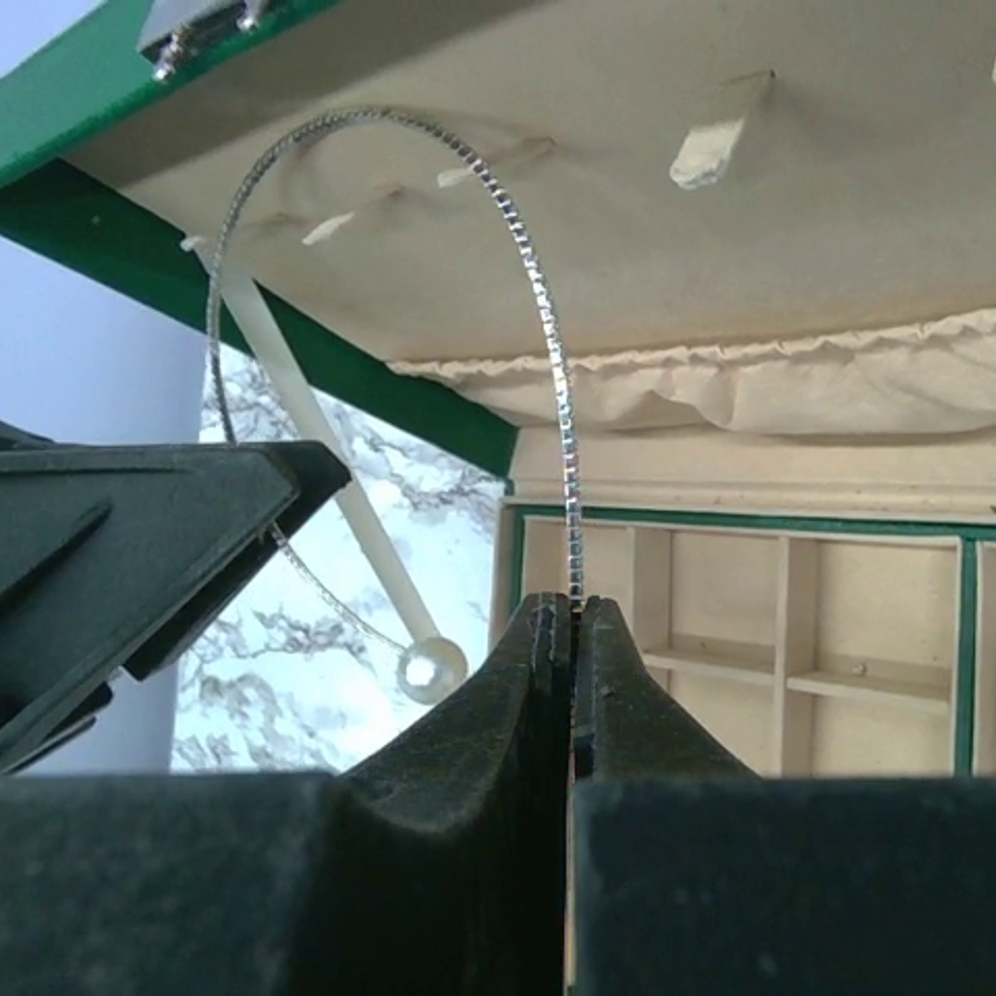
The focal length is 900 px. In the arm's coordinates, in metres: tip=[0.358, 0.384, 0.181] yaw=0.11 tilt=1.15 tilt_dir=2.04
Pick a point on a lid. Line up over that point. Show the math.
Lid: at (914, 223)
Going straight down, the gripper lands at: (870, 624)
Offset right in the picture ~ 0.050 m
Offset up in the picture ~ 0.064 m
Picture right, in the arm's axes = (cos(yaw), sin(yaw)) = (cos(0.11), sin(0.11)) = (0.994, 0.110)
Picture up, in the arm's axes = (-sin(yaw), cos(yaw)) = (-0.110, 0.994)
Move = offset right * picture right + offset up * picture up = 0.050 * (0.994, 0.110) + 0.064 * (-0.110, 0.994) = (0.043, 0.069) m
Goal = tip + move = (0.358, 0.384) + (0.043, 0.069) = (0.401, 0.453) m
Distance to move = sqrt(0.043**2 + 0.069**2) = 0.081 m
Already lined up (within 0.02 m)? 0.081 >= 0.02, so no
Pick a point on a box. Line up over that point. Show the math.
Box: at (988, 301)
Going straight down, the gripper lands at: (870, 624)
Offset right in the picture ~ 0.054 m
Offset up in the picture ~ 0.057 m
Picture right, in the arm's axes = (cos(yaw), sin(yaw)) = (cos(0.11), sin(0.11)) = (0.994, 0.110)
Picture up, in the arm's axes = (-sin(yaw), cos(yaw)) = (-0.110, 0.994)
Move = offset right * picture right + offset up * picture up = 0.054 * (0.994, 0.110) + 0.057 * (-0.110, 0.994) = (0.047, 0.063) m
Goal = tip + move = (0.358, 0.384) + (0.047, 0.063) = (0.405, 0.447) m
Distance to move = sqrt(0.047**2 + 0.063**2) = 0.079 m
Already lined up (within 0.02 m)? 0.079 >= 0.02, so no
